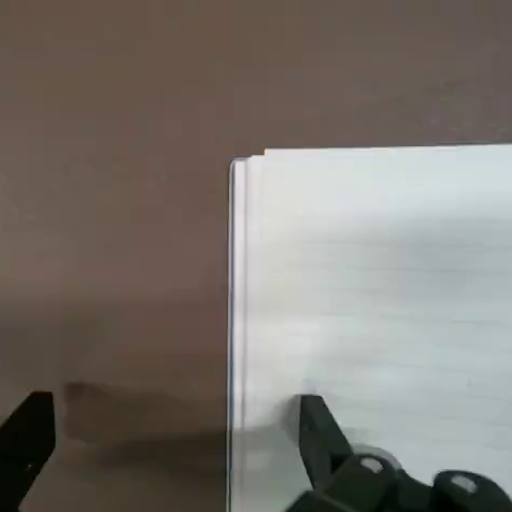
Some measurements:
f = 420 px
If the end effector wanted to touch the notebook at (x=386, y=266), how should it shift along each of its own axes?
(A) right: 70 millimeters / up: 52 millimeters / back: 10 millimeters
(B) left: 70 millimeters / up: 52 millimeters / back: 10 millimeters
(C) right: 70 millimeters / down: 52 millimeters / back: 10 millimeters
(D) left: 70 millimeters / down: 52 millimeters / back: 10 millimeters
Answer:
A
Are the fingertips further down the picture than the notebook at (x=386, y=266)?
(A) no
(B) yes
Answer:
B
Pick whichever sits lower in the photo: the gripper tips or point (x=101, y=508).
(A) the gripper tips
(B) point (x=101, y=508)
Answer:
B
